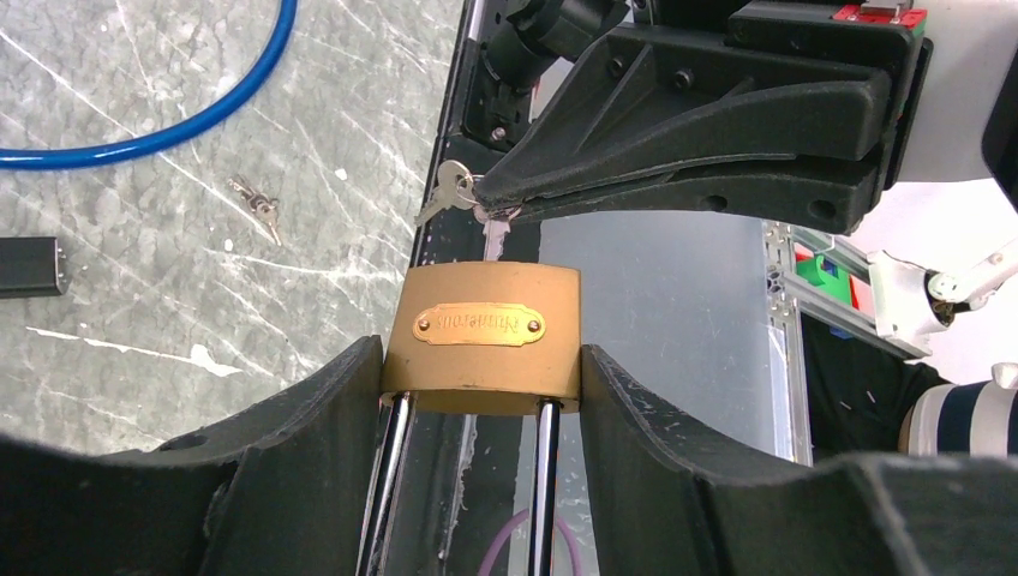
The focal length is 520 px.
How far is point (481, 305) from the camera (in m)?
0.153
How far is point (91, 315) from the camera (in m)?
0.315
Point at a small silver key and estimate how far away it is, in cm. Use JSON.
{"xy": [454, 191], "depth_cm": 19.3}
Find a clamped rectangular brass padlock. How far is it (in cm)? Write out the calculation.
Location: (481, 357)
Edges: (390, 336), (578, 340)
Span in the image = √((578 − 390)² + (340 − 336)²) = 188 px
Actual span ≈ 5.5 cm
Depth = focal length × actual span ÷ span in the image = 520 × 5.5 ÷ 188 = 15.2 cm
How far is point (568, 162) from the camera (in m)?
0.179
